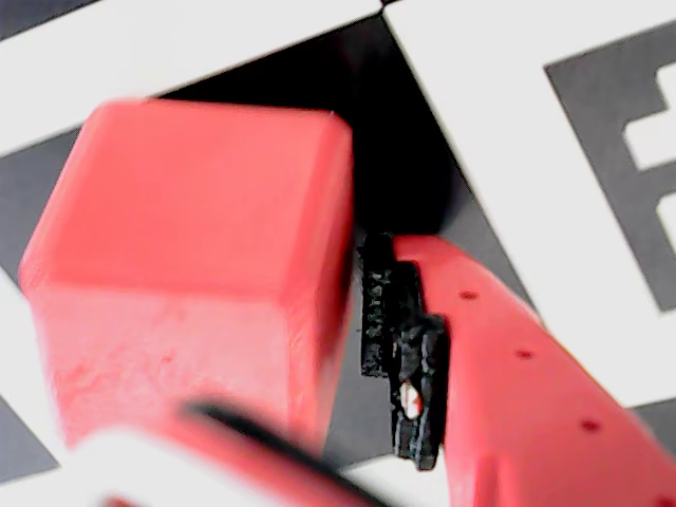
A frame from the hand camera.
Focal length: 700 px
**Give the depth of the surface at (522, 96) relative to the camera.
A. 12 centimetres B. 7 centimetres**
A.

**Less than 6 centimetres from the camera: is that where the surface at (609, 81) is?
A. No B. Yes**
A.

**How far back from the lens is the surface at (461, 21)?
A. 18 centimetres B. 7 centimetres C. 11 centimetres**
C.

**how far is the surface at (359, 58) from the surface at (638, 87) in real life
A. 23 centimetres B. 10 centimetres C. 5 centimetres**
C.

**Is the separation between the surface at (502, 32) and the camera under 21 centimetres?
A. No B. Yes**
B.

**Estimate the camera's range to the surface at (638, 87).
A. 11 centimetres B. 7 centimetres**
A.

